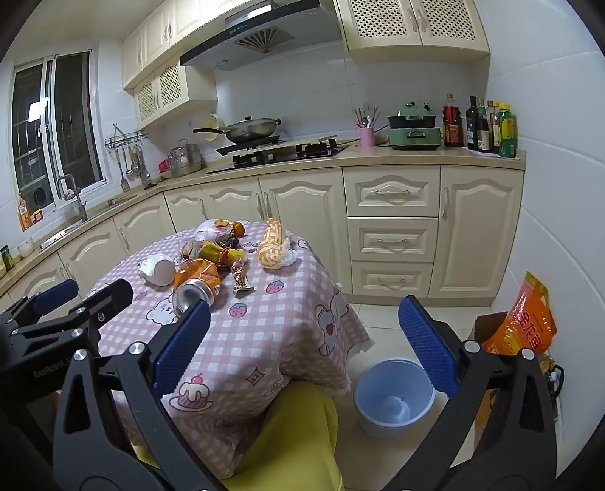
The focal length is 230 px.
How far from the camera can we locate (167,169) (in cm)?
174.7

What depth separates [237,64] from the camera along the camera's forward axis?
131.6 centimetres

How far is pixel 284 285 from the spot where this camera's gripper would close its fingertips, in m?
0.221

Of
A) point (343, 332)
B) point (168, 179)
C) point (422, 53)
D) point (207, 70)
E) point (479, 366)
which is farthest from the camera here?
point (168, 179)

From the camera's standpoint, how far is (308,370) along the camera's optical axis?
363mm

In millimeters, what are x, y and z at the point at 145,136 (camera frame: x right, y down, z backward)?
(-1461, -883, -1651)

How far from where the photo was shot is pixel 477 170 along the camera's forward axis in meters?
0.709

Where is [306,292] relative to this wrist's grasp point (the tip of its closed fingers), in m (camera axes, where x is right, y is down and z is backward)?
(0.003, 0.049, -0.200)

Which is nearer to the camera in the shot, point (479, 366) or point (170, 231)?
point (479, 366)

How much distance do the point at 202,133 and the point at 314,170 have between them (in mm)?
1285

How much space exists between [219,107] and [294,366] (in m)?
1.838

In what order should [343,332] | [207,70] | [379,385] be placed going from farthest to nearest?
[207,70], [379,385], [343,332]

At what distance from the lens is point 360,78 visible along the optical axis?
117.0 centimetres

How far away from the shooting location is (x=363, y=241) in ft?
3.398

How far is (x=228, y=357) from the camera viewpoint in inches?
9.01

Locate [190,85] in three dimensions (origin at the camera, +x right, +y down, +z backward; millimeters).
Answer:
(-801, -1037, -1260)

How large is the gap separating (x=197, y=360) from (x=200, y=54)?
1.451m

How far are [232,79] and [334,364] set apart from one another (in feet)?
6.066

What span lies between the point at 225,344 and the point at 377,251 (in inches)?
35.20

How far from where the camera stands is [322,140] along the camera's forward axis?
110.4 centimetres

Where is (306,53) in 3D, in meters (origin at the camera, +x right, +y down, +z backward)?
(0.012, -1.165, -1.189)

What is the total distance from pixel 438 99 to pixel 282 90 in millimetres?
1007

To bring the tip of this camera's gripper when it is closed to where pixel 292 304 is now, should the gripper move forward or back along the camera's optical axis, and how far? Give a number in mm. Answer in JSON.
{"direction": "forward", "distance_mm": 173}

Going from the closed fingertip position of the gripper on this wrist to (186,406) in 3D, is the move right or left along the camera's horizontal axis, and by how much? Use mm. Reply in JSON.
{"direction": "left", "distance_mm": 125}

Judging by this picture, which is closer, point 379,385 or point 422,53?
point 379,385

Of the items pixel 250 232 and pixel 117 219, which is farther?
pixel 117 219

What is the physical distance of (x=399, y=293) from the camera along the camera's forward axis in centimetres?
109.3
